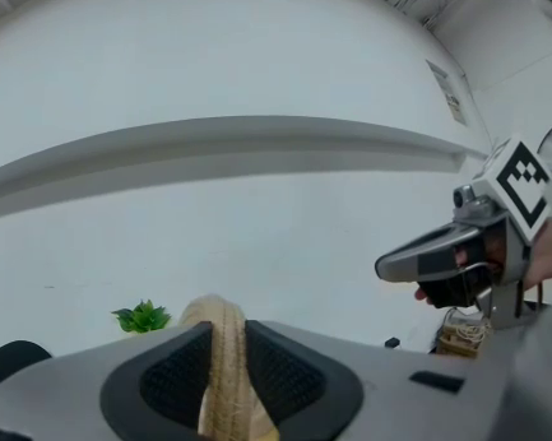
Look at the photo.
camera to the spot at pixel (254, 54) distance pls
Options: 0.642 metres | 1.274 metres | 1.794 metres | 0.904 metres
0.642 metres

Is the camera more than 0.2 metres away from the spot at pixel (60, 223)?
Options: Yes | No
Yes

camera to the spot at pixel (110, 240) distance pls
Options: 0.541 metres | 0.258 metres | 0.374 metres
0.541 metres

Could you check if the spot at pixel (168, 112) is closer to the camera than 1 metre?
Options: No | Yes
Yes

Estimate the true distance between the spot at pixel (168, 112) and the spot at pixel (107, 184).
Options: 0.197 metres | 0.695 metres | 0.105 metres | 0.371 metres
0.371 metres

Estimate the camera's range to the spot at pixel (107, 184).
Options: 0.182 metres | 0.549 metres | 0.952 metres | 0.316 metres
0.549 metres

